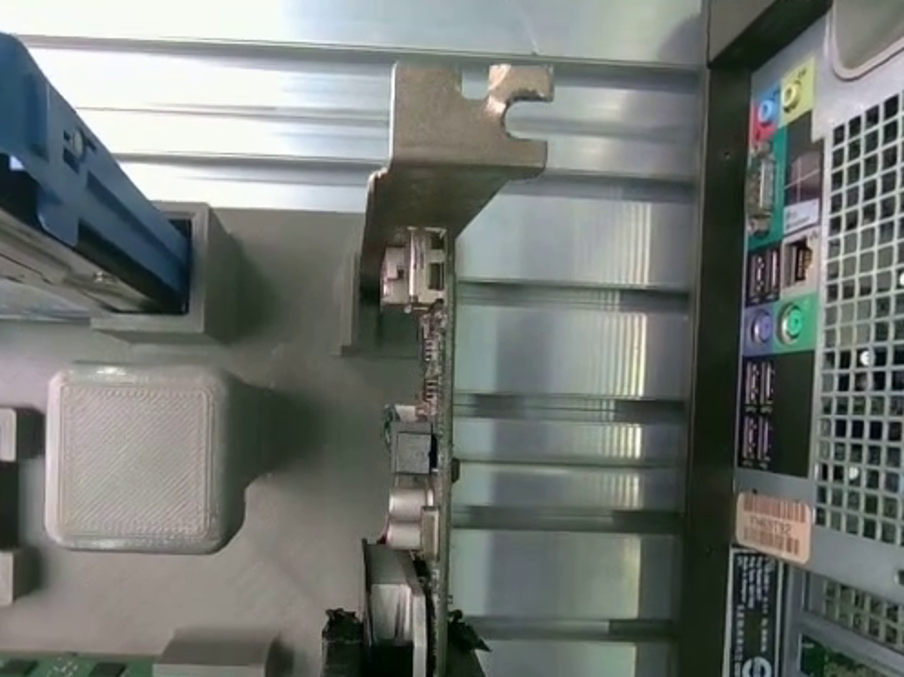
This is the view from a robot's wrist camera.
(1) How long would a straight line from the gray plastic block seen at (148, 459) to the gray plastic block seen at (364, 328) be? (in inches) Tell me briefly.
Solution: They're about 4.7 inches apart.
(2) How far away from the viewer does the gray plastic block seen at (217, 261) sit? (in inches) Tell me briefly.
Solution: I'd estimate 8.6 inches.
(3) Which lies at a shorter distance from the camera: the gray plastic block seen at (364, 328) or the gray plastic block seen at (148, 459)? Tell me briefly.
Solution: Should be the gray plastic block seen at (148, 459).
